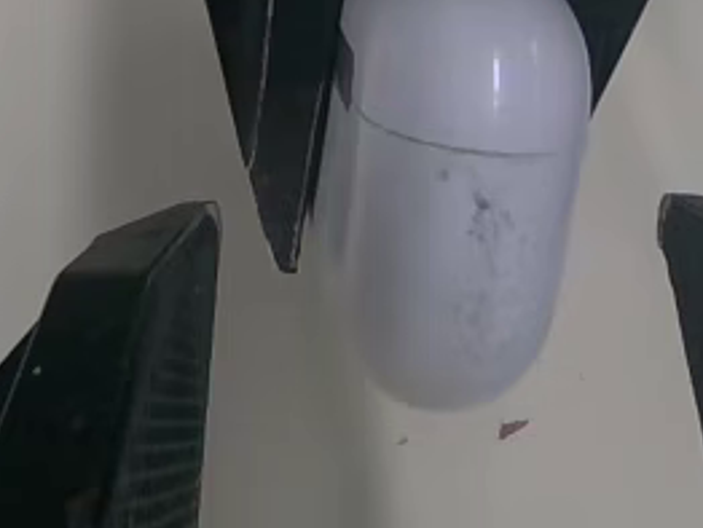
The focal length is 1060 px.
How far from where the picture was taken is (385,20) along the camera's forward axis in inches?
3.81

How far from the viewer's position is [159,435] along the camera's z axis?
0.073 metres

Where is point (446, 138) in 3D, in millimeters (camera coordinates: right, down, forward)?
(8, -11, 90)

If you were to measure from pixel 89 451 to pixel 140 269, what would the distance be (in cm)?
1.7

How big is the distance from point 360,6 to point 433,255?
0.026m

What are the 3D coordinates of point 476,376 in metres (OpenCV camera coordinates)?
(0.011, 0.010, 0.095)

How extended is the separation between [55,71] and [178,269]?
0.529ft

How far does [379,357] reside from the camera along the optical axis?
0.322ft

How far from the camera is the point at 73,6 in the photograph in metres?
0.236

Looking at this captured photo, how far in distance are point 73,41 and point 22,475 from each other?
182 mm

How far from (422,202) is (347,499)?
0.115 m

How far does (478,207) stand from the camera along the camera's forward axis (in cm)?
9.1

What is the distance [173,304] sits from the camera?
0.262ft

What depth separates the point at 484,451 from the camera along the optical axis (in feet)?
0.645

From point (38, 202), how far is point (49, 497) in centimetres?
16.0

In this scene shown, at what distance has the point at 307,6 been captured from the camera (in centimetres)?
10.2

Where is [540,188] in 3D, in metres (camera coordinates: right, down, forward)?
(0.016, -0.007, 0.092)

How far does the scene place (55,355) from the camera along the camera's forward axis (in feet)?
0.235
